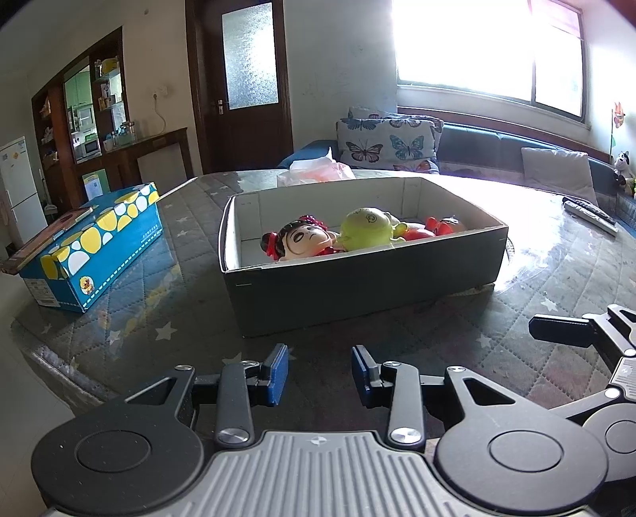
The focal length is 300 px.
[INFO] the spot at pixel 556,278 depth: 29 centimeters
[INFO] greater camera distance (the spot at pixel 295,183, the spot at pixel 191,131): the spot at pixel 191,131
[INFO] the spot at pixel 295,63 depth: 169 centimeters
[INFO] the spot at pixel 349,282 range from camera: 23 centimeters
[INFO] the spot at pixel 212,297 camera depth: 30 centimeters
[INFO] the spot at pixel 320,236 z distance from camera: 28 centimeters
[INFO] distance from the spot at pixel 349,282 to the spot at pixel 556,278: 28 centimeters
